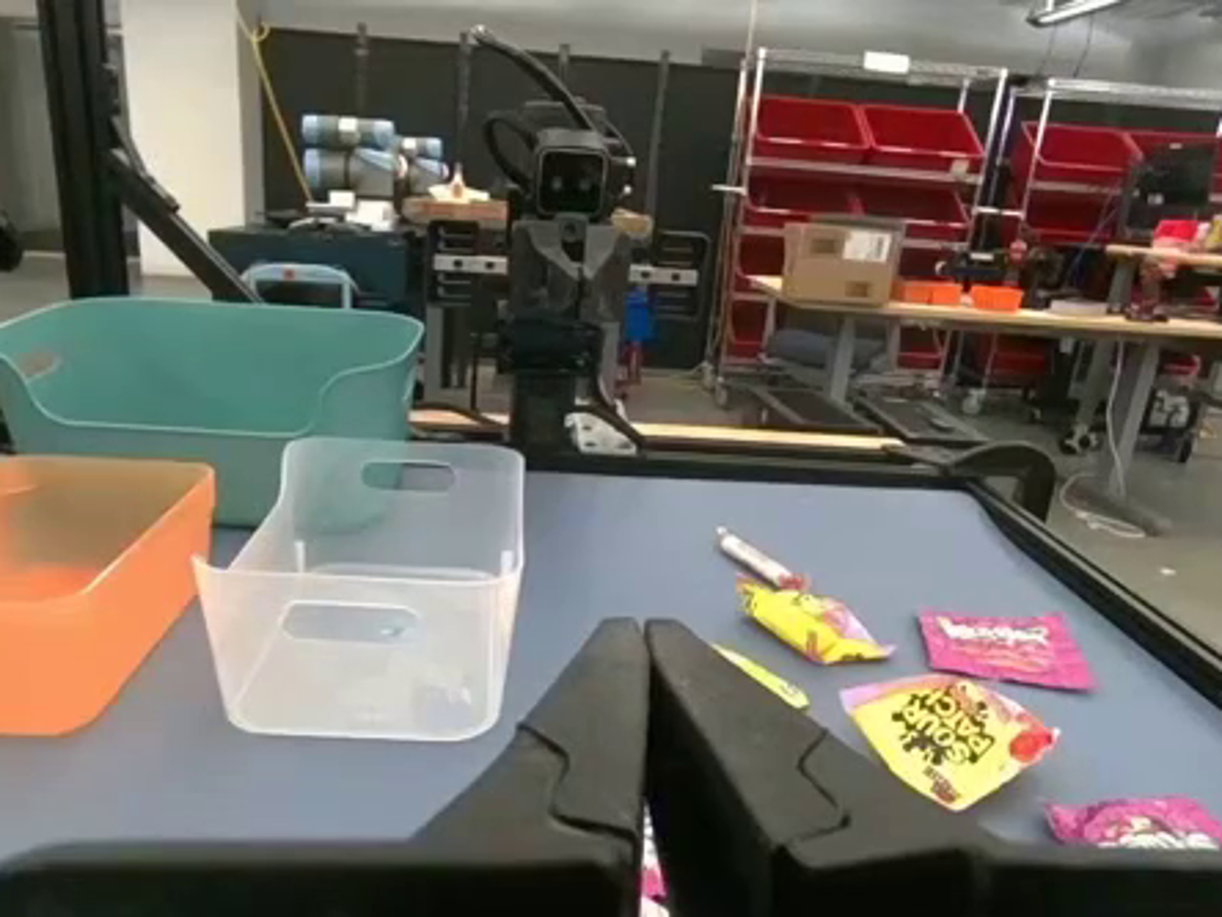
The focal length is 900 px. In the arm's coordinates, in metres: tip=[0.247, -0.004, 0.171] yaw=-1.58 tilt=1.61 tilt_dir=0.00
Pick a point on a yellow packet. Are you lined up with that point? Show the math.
Yellow packet: pixel (799, 615)
Going straight down, the gripper lands: below the picture
Gap right in the picture ≈ 0.123 m
Gap up in the picture ≈ 0.347 m
Picture right, in the arm's axes = (cos(yaw), sin(yaw)) = (cos(-1.58), sin(-1.58)) = (-0.009, -1.000)
Picture up, in the arm's axes = (-sin(yaw), cos(yaw)) = (1.000, -0.009)
Move = gap right × picture right + gap up × picture up = 0.123 × (-0.009, -1.000) + 0.347 × (1.000, -0.009) = (0.346, -0.126) m
Goal = tip + move = (0.247, -0.004) + (0.346, -0.126) = (0.593, -0.130) m
Distance to move = √(0.346² + (-0.126)²) = 0.368 m
Lined up (within 0.02 m)? 0.368 ≥ 0.02, so no
